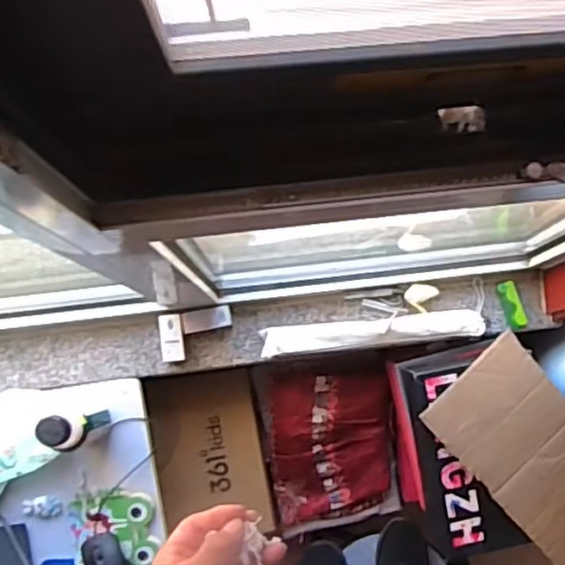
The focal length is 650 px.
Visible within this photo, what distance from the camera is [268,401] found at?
1186 mm

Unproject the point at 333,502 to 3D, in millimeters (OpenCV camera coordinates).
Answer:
(98, 422, 1198)

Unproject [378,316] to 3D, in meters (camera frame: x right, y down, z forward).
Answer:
(0.157, 0.058, 1.046)

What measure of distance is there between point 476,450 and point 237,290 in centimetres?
44.3

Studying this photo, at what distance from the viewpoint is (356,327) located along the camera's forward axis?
3.309 feet

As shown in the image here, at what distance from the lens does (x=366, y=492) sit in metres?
1.213

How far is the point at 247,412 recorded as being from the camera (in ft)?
3.875

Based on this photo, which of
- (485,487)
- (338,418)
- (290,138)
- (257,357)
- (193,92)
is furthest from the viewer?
(338,418)

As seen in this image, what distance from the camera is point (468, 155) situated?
523 mm

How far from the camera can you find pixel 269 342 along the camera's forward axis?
40.51 inches

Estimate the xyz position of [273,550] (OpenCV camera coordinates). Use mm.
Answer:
(-8, 223, 522)

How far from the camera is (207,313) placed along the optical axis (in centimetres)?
103.7

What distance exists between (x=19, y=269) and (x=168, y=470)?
41.1 centimetres

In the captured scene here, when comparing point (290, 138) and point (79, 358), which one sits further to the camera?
point (79, 358)

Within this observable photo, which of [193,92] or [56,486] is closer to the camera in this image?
[193,92]

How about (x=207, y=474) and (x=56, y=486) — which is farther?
(x=207, y=474)

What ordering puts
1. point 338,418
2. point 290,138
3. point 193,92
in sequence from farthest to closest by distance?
point 338,418
point 290,138
point 193,92

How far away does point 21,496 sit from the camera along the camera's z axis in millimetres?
984

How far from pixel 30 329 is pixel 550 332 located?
0.849 meters

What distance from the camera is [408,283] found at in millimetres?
1047

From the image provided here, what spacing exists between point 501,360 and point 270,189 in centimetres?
57.6

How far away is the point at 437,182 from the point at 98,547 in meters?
0.771

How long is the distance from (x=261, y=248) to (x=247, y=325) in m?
0.126
